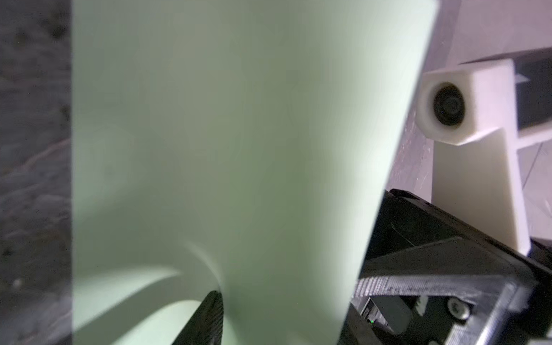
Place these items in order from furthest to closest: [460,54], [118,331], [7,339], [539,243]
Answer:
[460,54] → [539,243] → [118,331] → [7,339]

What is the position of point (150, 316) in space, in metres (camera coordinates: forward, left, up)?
(0.089, 0.047, -0.050)

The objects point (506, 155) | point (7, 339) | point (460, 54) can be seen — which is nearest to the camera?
point (7, 339)

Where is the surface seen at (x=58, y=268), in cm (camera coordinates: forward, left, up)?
(6.4, 5.8, -2.4)

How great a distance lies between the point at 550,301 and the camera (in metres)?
0.090

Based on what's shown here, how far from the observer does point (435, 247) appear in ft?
0.338

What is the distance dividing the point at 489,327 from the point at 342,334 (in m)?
0.064

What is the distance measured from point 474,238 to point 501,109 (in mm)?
53

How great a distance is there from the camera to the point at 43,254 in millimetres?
60

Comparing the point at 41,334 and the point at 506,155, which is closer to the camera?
the point at 41,334

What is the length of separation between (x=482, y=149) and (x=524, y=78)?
3.0 centimetres

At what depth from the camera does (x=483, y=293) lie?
9.1 centimetres

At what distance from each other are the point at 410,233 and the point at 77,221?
0.150 meters

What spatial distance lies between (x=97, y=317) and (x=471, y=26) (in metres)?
0.669

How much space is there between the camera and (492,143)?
0.349ft

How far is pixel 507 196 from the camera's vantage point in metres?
0.108

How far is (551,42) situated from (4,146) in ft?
2.215

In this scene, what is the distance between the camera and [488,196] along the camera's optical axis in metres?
0.114

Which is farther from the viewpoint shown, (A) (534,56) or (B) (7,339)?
(A) (534,56)

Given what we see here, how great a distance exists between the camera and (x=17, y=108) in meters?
0.050

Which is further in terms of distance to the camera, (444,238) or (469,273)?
(444,238)

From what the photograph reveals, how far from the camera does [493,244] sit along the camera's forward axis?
111mm

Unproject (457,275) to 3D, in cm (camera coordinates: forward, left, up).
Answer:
(9.0, -6.8, -3.6)
